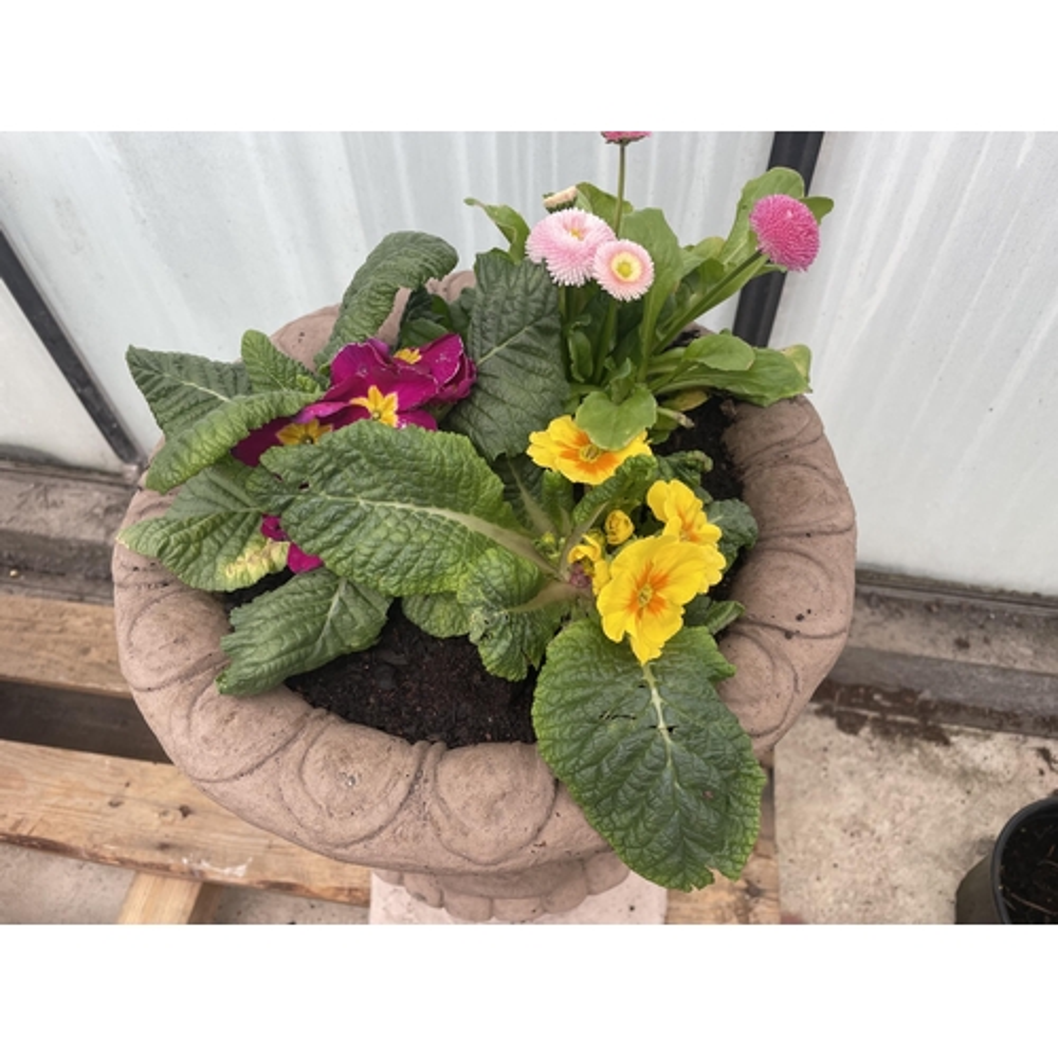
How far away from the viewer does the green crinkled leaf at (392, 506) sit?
It's 802 mm away.
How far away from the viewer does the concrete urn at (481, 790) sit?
It's 779 mm away.
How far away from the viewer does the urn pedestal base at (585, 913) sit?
It's 1039 mm away.
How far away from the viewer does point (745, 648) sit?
It's 822 mm away.
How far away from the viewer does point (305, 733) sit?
It's 802 mm away.
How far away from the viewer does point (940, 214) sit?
It's 1040 mm away.
